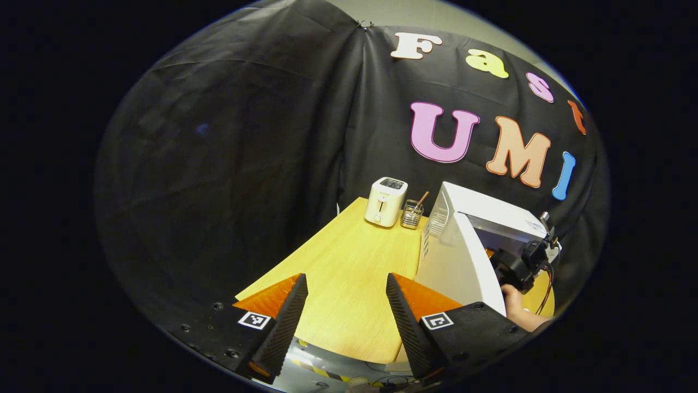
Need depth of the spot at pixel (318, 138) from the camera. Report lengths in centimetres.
72.9

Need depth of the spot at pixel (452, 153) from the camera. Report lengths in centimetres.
66.8

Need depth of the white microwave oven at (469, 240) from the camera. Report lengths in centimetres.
22.2

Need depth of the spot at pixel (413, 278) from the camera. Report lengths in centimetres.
41.4

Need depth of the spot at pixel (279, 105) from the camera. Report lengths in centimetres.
45.0

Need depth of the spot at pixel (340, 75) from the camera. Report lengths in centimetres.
64.5

